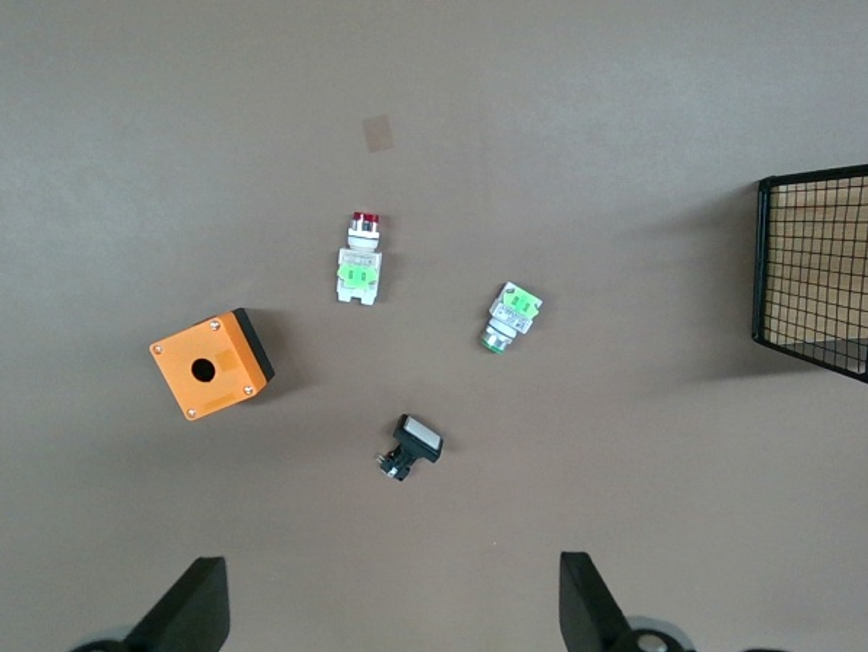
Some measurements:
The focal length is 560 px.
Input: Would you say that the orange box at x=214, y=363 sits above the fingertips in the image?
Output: yes
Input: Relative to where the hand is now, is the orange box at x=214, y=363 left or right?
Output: left
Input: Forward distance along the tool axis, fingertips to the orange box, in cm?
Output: 33.3 cm
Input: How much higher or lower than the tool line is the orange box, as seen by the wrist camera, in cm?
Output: 2.5 cm up
